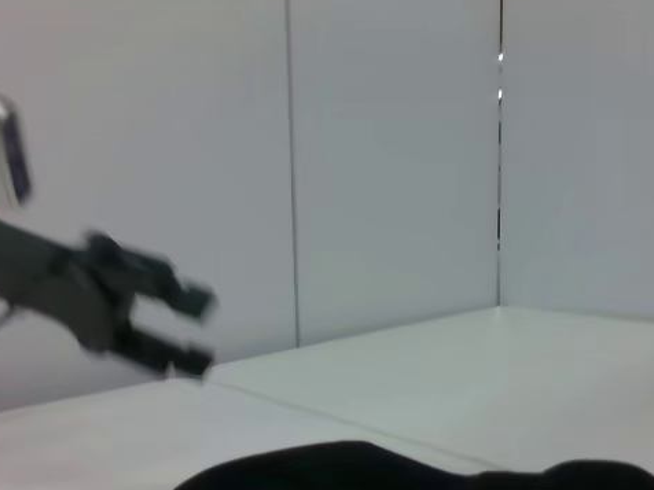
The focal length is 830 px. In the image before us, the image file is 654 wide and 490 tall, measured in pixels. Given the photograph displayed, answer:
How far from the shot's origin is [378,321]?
1168 millimetres

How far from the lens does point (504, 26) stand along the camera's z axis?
1.266 meters

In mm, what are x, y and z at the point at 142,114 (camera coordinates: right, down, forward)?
(-205, -145, 937)

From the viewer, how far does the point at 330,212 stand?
3.620 ft

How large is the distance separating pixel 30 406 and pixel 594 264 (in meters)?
0.782

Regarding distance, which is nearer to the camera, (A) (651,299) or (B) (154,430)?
(B) (154,430)

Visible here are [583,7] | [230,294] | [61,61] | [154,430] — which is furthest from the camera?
[583,7]

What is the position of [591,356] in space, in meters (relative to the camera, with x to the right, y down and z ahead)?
(0.311, 0.131, 0.972)

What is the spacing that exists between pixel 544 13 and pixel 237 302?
619mm

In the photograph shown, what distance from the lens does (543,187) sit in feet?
4.083

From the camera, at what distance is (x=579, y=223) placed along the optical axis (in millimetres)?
1208

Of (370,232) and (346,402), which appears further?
(370,232)

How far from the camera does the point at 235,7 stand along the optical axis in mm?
999

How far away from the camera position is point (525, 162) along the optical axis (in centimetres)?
126.2

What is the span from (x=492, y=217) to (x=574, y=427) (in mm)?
630

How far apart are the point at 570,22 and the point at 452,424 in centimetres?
71.0

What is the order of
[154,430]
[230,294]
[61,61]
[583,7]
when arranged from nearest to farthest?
1. [154,430]
2. [61,61]
3. [230,294]
4. [583,7]

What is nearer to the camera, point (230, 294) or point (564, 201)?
point (230, 294)

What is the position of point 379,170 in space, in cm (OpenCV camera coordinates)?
(7.3, -10.2, 115.0)

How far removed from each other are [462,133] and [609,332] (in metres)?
0.359

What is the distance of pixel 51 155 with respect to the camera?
88.0cm

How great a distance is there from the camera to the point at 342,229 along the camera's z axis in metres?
1.118

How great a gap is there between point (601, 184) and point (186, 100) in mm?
593
